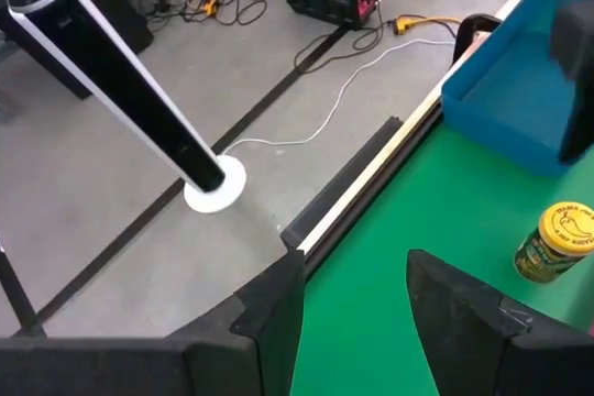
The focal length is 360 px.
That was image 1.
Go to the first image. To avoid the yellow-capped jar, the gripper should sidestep left.
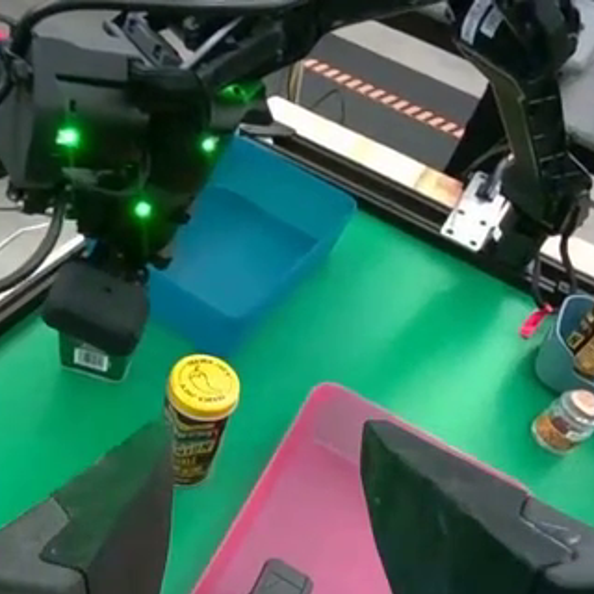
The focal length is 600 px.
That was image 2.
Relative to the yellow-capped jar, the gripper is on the right.
